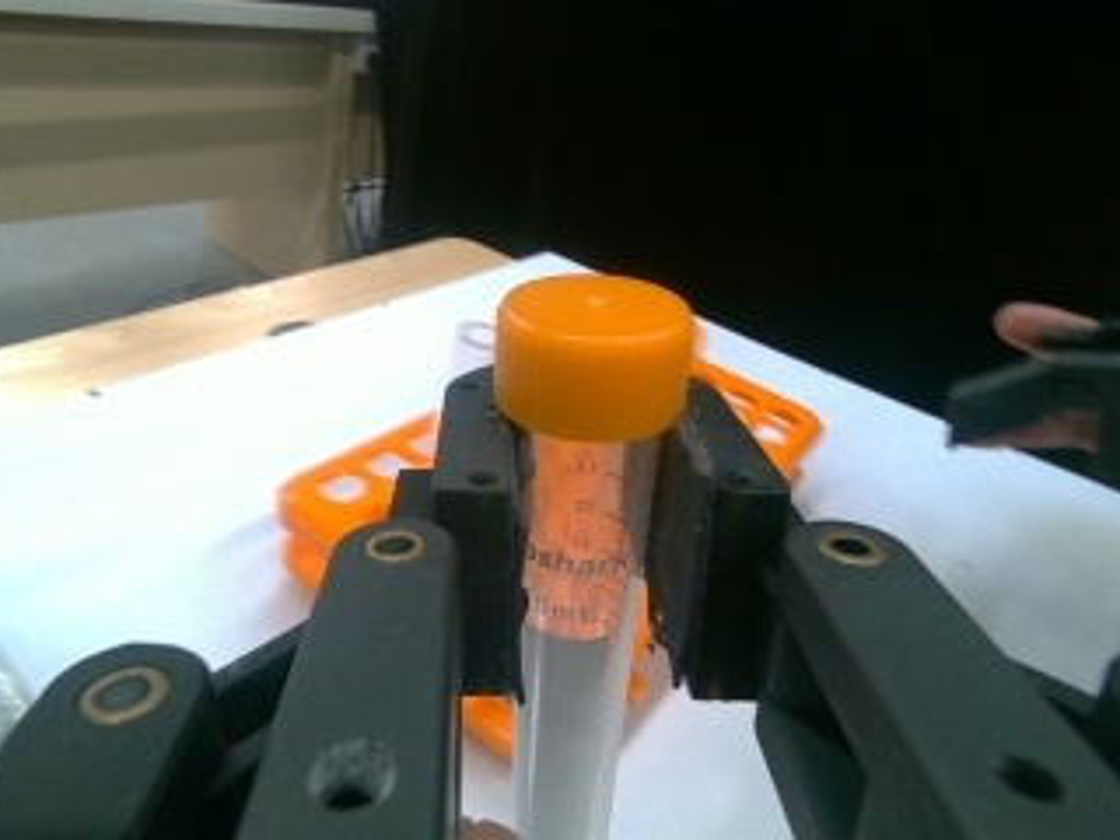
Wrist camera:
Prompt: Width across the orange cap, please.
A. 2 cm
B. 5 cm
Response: A

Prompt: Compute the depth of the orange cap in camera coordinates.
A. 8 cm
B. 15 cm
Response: A

